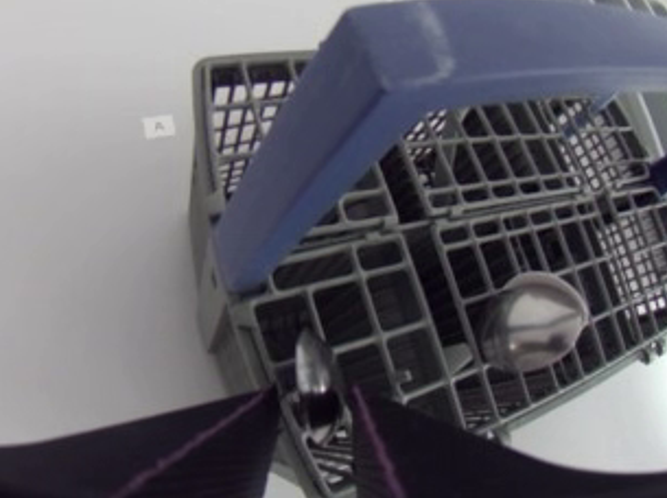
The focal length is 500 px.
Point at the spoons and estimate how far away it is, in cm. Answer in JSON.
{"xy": [543, 317], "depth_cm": 14.1}
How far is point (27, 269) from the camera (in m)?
0.22
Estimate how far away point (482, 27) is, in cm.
6.4
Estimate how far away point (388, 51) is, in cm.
6.1
